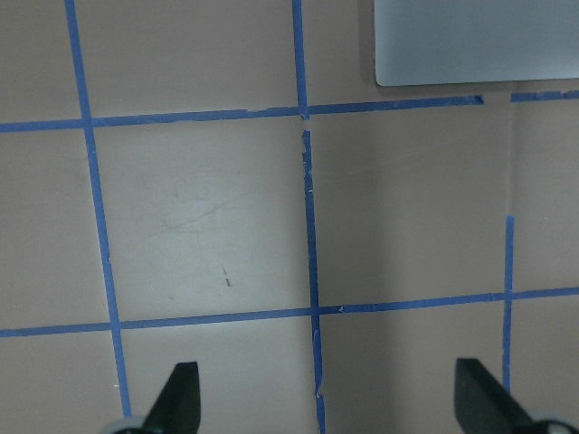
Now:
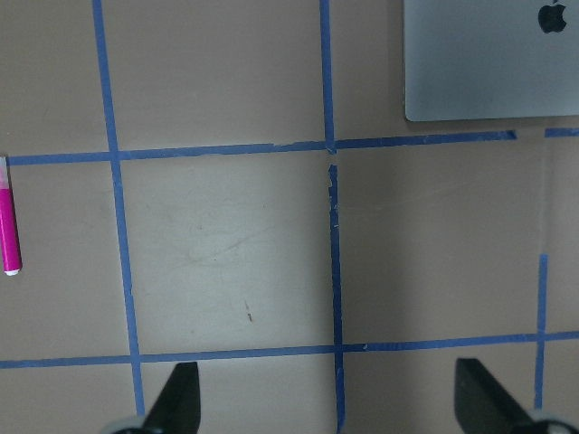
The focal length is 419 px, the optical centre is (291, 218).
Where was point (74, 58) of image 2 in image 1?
[43, 23]
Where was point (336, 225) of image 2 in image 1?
[311, 190]
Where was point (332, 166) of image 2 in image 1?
[305, 132]
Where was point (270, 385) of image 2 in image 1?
[248, 348]
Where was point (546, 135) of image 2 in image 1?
[512, 99]
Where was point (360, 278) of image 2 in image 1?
[335, 241]
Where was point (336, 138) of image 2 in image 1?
[308, 104]
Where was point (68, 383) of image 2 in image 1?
[48, 352]
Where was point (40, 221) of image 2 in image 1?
[14, 190]
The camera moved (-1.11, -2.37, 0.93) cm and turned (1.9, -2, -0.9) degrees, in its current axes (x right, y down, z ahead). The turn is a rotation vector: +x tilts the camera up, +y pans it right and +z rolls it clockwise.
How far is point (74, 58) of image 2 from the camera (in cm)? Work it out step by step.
Same point in image 1: (43, 23)
Lens distortion: small
With the camera's turn undone = (43, 23) rotated by (-1.9, 2, 0.9) degrees = (69, 40)
Parallax in y = 40 - 58 = -18 px
Pixels from centre = 40 - 218 = -178 px
Depth = (focal length × move down - pixels from centre × move ahead) / parallax = (419 × (-2.37) - (-178) × 0.93) / (-18) = (-993.03 - (-165.54)) / (-18) = -827.49 / (-18) = 46.0 cm
